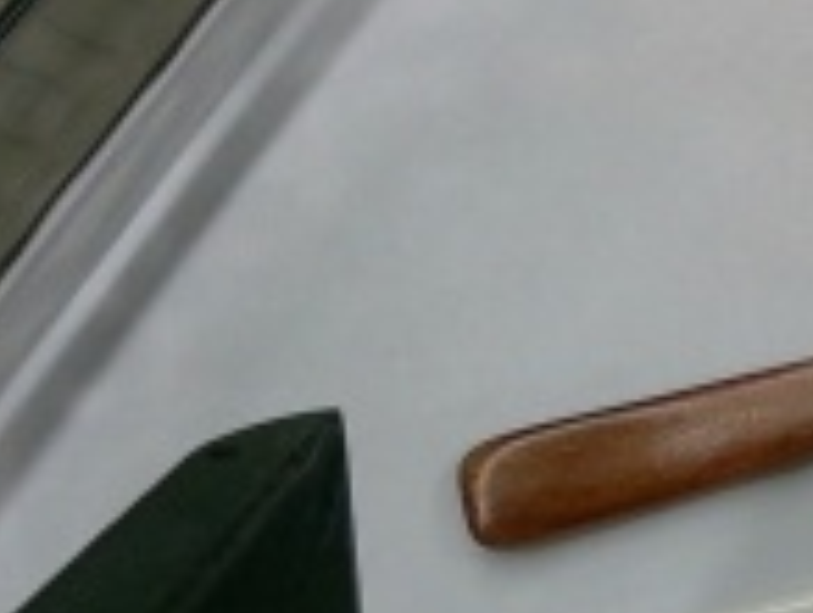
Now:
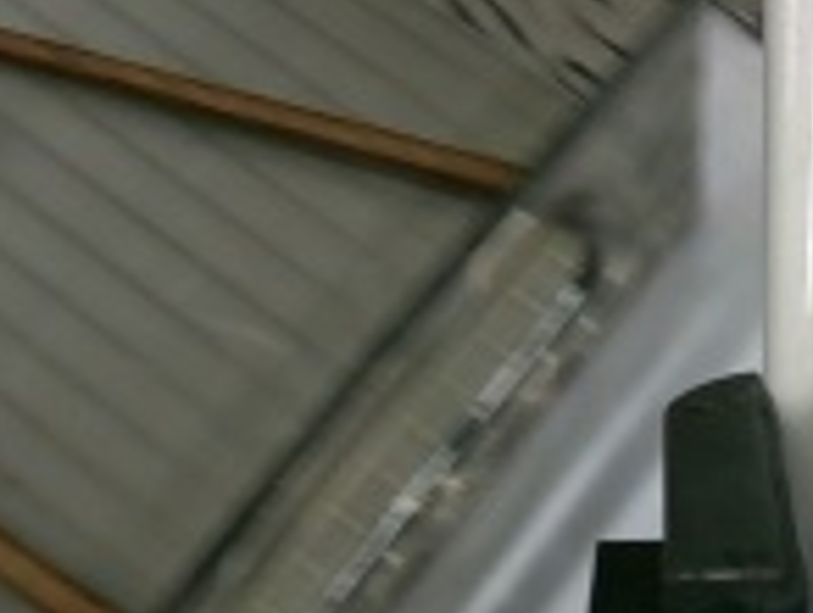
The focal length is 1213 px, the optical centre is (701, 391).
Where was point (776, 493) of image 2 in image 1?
on the gripper
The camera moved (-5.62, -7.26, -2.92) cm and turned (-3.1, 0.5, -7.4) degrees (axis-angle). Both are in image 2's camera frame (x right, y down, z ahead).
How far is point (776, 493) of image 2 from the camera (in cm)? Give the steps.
Same point in image 1: it moves with the camera, so can't triangulate
Depth by eye ≈ 8.5 cm
